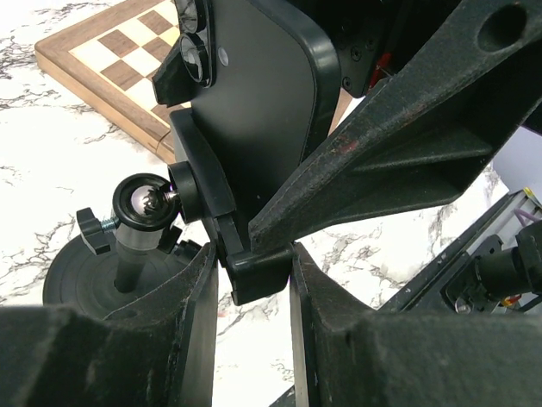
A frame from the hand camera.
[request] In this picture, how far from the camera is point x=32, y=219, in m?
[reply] about 0.273m
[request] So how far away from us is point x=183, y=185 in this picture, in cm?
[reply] about 13.7cm
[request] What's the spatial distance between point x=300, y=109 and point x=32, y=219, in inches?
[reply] about 10.9in
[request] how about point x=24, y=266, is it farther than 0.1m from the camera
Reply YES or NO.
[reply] YES
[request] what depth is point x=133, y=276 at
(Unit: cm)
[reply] about 24.0cm
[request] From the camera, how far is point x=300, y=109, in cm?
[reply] about 8.8cm
